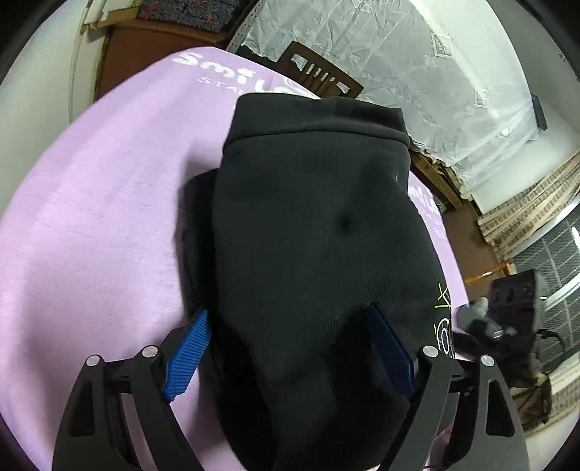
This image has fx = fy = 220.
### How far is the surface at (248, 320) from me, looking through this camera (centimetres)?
10.1 centimetres

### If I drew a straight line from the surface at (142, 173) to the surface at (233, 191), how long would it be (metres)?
0.084 metres

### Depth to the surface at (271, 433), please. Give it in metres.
0.093 metres

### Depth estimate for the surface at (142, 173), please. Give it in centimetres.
13.7 centimetres

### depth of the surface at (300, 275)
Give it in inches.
4.4 inches

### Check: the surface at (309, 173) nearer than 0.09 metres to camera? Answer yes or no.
No

